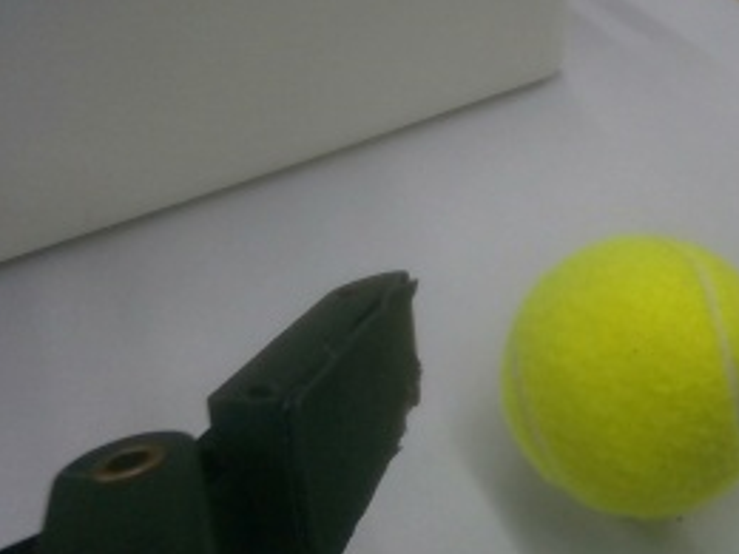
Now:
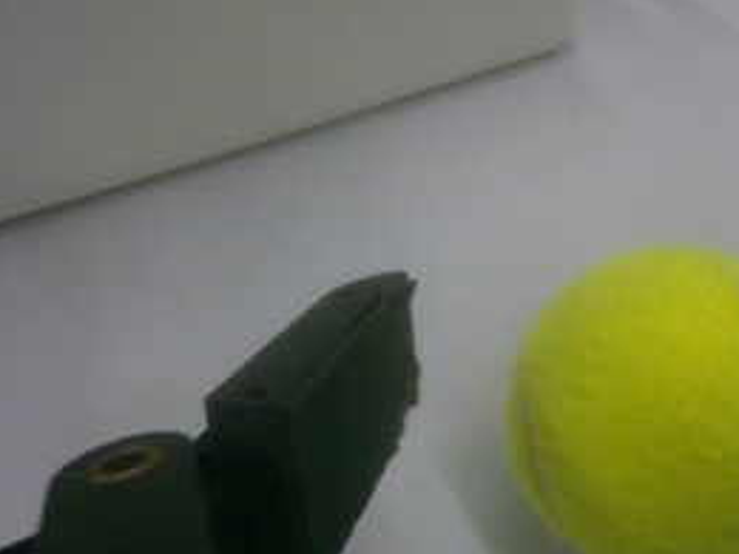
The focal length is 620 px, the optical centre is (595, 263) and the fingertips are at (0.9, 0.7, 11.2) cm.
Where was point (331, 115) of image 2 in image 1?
[345, 141]
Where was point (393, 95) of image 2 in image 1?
[400, 122]
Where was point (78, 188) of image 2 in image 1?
[129, 211]
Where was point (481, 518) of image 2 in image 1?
[485, 477]
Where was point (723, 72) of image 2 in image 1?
[698, 94]
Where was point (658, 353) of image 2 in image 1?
[619, 314]
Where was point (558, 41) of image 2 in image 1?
[547, 70]
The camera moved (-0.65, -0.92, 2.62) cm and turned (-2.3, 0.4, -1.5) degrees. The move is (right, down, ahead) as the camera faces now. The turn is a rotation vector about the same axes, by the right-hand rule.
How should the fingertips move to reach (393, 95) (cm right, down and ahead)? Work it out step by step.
In image 1: (400, 122)
Lens distortion: small
Without the rotation = (400, 122) rotated by (2.3, -0.4, 1.5) degrees = (397, 90)
Disparity in y = 90 - 95 = -5 px, too small to triangulate
Depth ≈ 22.9 cm
Right of the camera = (x - centre x) · depth / focal length = (393 - 595) · 22.9 / 620 = -7.5 cm
Down from the camera = (y - centre y) · depth / focal length = (95 - 263) · 22.9 / 620 = -6.2 cm
Offset = (right, down, depth) - fingertips = (-7.5, -6.2, 22.9) - (0.9, 0.7, 11.2) = (-8.4, -6.9, 11.7) cm
Between the fingers? no
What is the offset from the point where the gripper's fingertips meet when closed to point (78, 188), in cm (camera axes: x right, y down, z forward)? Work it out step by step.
In image 1: (129, 211)
Lens distortion: small
Without the rotation = (129, 211) rotated by (2.3, -0.4, 1.5) degrees = (122, 173)
Disparity in x = 122 - 78 = 44 px
Pixels from centre = 122 - 595 = -473 px
Depth = (focal length · move right - pixels from centre · move ahead) / disparity = (620 · (-0.65) - (-473) · 2.62) / 44 = (-403 - (-1239.26)) / 44 = 836.26 / 44 = 19.0 cm
Right of the camera ≈ -16.0 cm
Down from the camera ≈ -2.3 cm
Offset = (right, down, depth) - fingertips = (-16.0, -2.3, 19.0) - (0.9, 0.7, 11.2) = (-16.9, -3.0, 7.8) cm
Between the fingers? no
